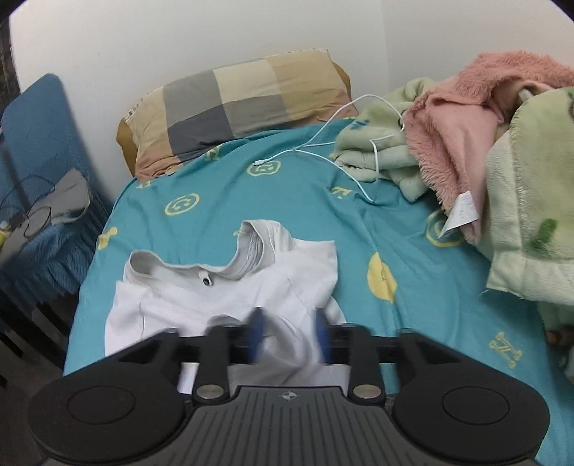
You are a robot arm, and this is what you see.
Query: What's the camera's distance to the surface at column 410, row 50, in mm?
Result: approximately 757 mm
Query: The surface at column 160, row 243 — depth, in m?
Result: approximately 0.406 m
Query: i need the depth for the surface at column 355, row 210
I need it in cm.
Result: approximately 35.9 cm
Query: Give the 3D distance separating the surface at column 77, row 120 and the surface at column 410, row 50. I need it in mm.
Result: approximately 1351 mm
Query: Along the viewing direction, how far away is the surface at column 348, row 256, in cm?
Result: approximately 32.5 cm
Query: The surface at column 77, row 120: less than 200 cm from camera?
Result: yes
